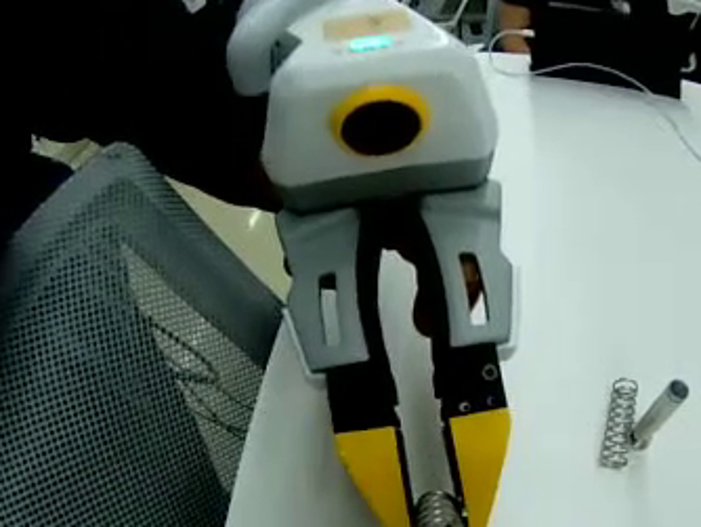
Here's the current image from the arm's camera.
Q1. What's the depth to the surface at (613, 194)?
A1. ~13.4 inches.

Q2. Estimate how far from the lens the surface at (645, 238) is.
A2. ~11.7 inches.

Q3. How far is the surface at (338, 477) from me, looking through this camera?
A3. ~8.5 inches.

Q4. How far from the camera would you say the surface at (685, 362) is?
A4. ~8.5 inches.

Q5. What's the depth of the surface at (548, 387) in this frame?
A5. ~9.0 inches.

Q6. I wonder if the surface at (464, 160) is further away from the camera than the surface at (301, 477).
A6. No.

